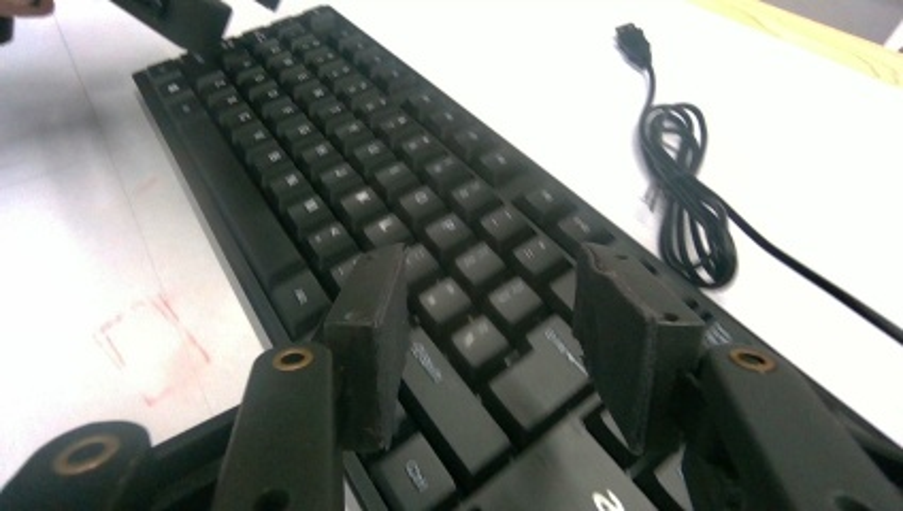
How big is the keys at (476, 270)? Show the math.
Physical span ≈ 1.6 cm
Edge pixels: (463, 284), (493, 254)
Span in pixels = sqrt((493 - 463)^2 + (284 - 254)^2) = 42 px
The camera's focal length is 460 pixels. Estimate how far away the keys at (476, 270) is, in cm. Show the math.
Depth = focal length * physical span / span in pixels = 460 * 1.6 / 42 = 17.5 cm
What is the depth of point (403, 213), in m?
0.183
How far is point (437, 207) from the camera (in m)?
0.182
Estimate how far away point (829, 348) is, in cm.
16.6
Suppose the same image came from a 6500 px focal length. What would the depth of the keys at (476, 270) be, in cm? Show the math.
Depth = focal length * physical span / span in pixels = 6500 * 1.6 / 42 = 247.6 cm
